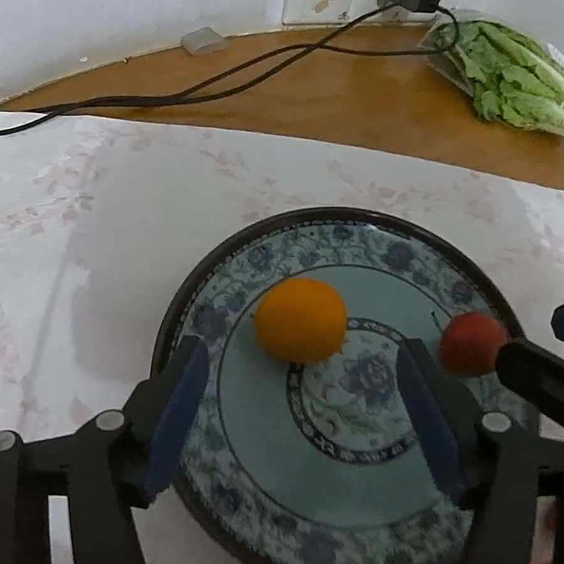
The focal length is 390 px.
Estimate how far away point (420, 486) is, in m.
0.135
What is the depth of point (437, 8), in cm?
35.3
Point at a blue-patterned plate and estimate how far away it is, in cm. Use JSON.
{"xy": [307, 476], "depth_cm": 13.2}
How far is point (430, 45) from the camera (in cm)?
33.5
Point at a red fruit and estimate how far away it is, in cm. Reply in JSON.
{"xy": [472, 339], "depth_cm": 15.2}
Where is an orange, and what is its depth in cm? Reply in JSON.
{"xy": [300, 319], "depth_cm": 14.1}
